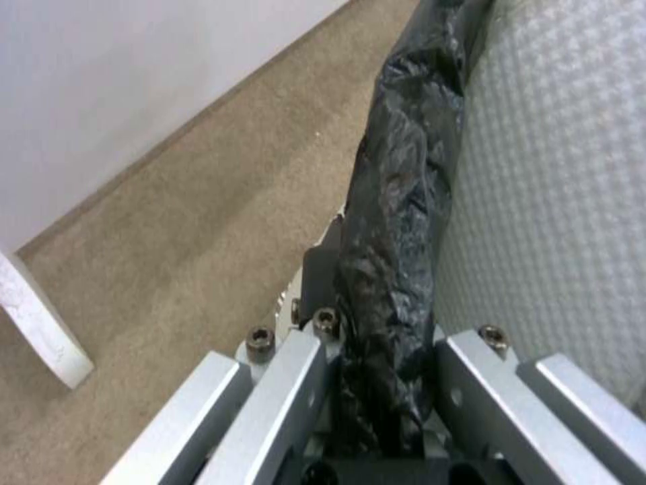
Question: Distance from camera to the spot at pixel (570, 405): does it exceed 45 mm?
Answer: yes

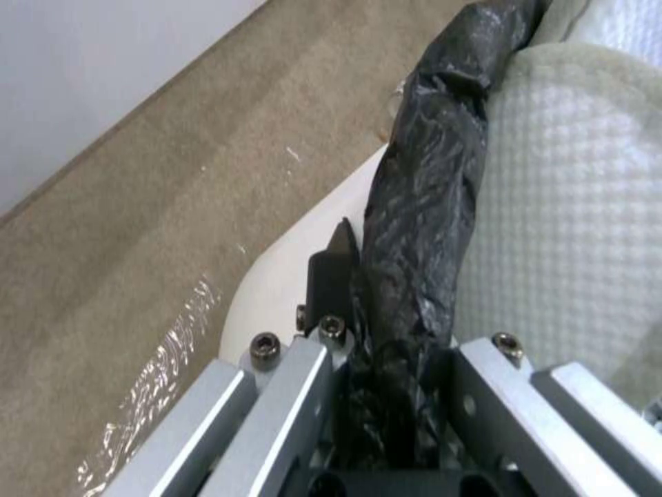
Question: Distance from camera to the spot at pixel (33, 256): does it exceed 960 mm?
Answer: no

